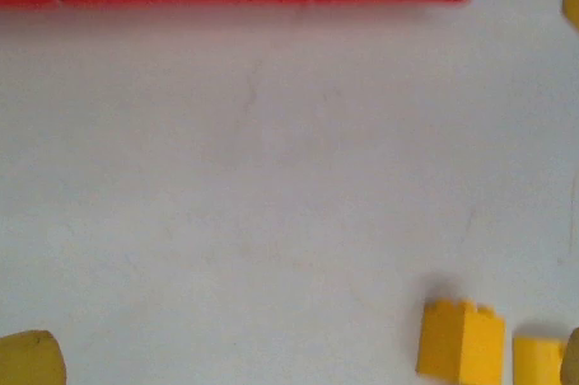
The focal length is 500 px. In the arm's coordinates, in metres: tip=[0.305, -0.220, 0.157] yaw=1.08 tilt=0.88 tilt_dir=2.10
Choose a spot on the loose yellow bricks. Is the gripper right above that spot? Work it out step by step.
Loose yellow bricks: at (461, 342)
Going straight down, the gripper lands at: (137, 330)
Error right in the image ≈ 0.158 m
Error up in the image ≈ -0.011 m
Image right, in the arm's axes = (cos(yaw), sin(yaw)) = (cos(1.08), sin(1.08)) = (0.471, 0.882)
Image up, in the arm's axes = (-sin(yaw), cos(yaw)) = (-0.882, 0.471)
Move = error right * image right + error up * image up = 0.158 * (0.471, 0.882) + (-0.011) * (-0.882, 0.471) = (0.084, 0.134) m
Goal = tip + move = (0.305, -0.220) + (0.084, 0.134) = (0.389, -0.086) m
Distance to move = sqrt(0.084^2 + 0.134^2) = 0.158 m
Lined up (within 0.02 m)? 0.158 >= 0.02, so no
